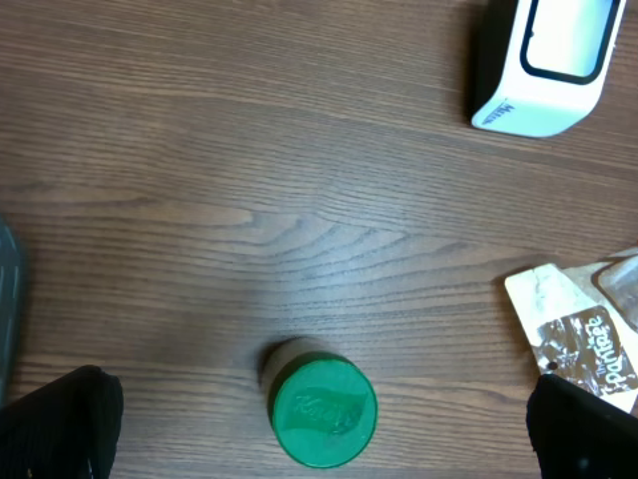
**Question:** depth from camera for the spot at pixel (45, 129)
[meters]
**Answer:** 0.317 meters

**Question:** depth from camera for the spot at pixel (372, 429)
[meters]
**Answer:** 0.266 meters

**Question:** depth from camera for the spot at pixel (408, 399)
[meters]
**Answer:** 0.356 meters

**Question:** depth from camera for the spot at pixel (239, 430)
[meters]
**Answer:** 0.328 meters

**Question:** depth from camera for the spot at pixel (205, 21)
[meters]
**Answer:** 0.348 meters

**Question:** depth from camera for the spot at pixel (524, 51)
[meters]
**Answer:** 0.325 meters

